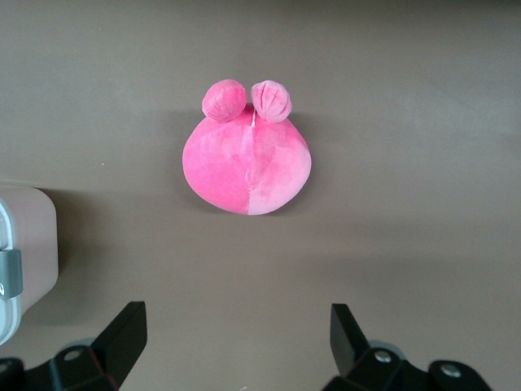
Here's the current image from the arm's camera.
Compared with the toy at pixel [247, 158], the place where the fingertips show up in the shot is lower.
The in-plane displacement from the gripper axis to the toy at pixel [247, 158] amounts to 0.7 centimetres to the left and 8.0 centimetres up.
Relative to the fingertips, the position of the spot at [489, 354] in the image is lower.
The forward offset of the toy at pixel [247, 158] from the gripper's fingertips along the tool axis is 25.3 centimetres.
